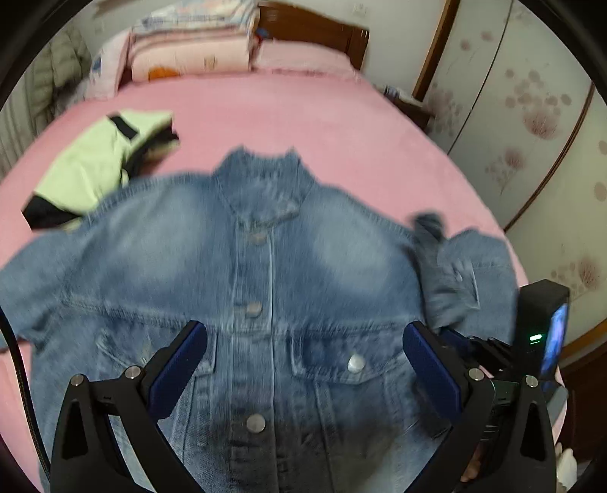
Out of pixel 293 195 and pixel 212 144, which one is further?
pixel 212 144

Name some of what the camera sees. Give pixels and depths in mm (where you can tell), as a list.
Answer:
- denim jacket [265, 265]: 263 mm
- pink bed [303, 113]: 611 mm
- headboard [314, 30]

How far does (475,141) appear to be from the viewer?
1.078 meters

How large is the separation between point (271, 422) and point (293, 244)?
19.9 centimetres

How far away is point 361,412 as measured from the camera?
7.45 inches

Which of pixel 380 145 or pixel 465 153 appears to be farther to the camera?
pixel 465 153

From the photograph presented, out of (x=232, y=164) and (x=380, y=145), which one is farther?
(x=380, y=145)

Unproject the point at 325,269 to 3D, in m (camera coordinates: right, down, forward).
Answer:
(0.027, 0.015, 0.272)

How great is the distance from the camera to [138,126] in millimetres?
335

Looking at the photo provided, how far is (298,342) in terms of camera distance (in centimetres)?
22.9

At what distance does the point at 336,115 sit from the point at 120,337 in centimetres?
78.1

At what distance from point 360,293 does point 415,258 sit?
0.122 m

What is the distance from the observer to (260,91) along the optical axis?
27.96 inches

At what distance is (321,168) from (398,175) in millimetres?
192

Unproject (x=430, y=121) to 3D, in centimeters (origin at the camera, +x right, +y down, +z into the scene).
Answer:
(106.1, -112.3, 149.2)

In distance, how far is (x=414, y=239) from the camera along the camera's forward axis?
0.338m

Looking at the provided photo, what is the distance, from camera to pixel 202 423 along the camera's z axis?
156 mm

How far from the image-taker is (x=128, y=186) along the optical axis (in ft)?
0.832
